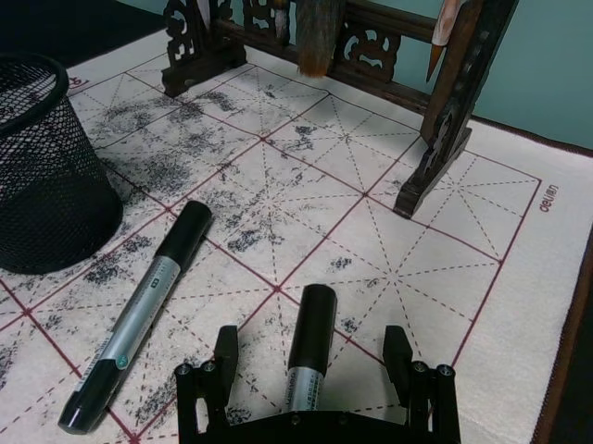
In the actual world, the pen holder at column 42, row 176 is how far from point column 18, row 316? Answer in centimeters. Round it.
8 centimeters
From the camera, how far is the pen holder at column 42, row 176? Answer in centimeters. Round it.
18 centimeters
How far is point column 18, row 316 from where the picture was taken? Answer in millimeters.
199 millimeters
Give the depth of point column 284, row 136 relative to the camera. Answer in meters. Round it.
0.31 meters
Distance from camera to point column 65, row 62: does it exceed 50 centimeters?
No
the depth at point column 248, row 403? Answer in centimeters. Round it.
17 centimeters
